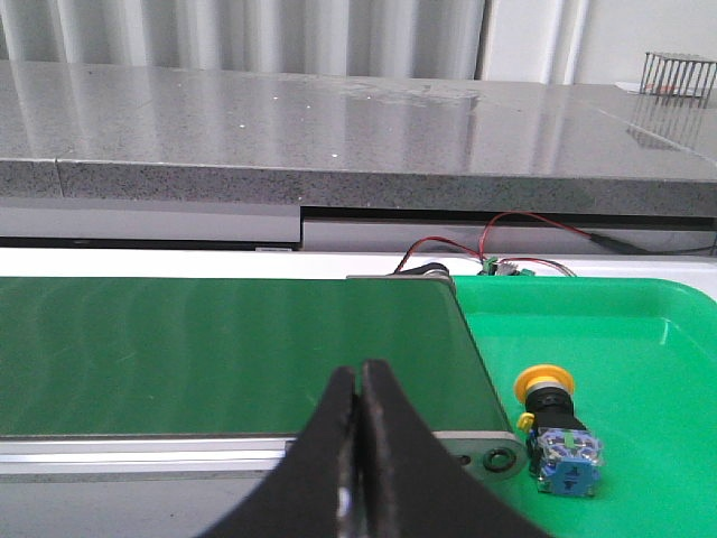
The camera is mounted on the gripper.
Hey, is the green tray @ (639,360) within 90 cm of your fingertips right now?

yes

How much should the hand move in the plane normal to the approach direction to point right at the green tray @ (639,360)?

21.5 cm right and 15.6 cm down

